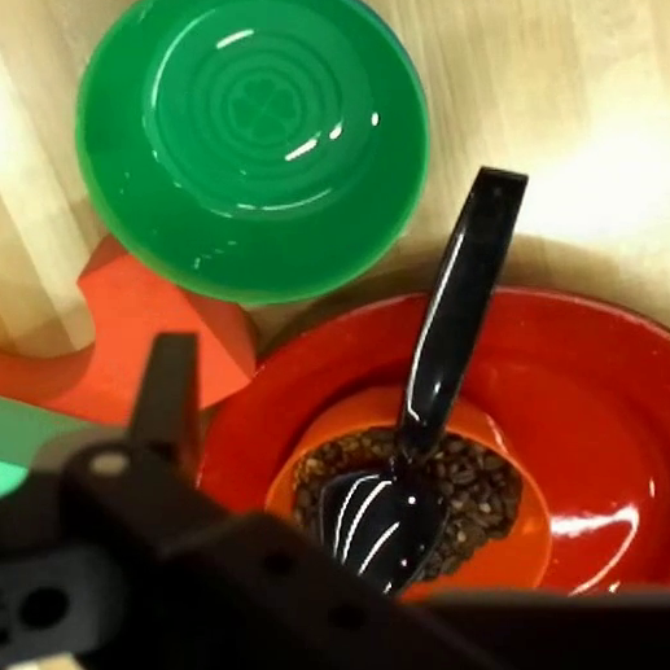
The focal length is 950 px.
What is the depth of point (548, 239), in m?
0.380
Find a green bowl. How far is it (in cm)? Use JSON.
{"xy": [250, 127], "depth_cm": 35.8}
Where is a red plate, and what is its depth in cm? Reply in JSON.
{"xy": [595, 390], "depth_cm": 39.9}
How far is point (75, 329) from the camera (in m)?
0.421
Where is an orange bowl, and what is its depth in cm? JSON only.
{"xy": [509, 561], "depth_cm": 41.2}
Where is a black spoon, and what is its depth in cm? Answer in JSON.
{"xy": [382, 507], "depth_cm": 40.0}
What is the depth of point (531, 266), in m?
0.386
